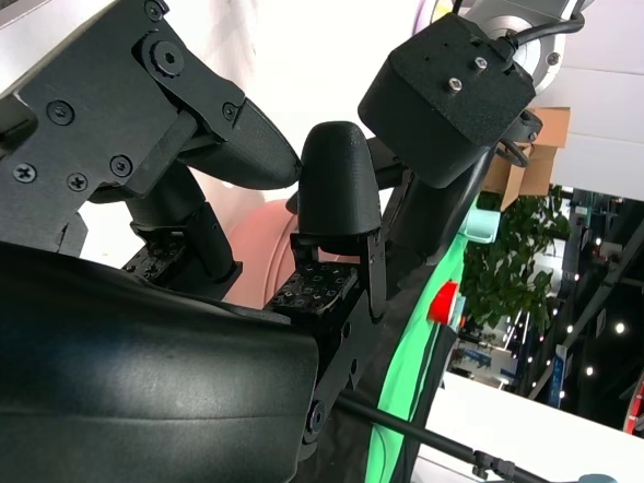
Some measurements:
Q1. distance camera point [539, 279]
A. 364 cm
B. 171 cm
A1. A. 364 cm

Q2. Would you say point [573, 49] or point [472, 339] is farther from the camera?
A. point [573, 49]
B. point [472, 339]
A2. B. point [472, 339]

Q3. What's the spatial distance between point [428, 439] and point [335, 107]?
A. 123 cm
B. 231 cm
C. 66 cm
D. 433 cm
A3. C. 66 cm

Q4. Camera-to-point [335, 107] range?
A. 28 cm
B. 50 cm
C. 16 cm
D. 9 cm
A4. B. 50 cm

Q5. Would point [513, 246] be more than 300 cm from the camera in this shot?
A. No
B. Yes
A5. B. Yes

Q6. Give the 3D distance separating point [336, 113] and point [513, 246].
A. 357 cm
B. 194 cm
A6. A. 357 cm

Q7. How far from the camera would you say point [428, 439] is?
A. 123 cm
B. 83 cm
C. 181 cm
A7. B. 83 cm

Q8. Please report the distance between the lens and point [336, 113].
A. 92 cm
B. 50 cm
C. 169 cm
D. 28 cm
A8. B. 50 cm

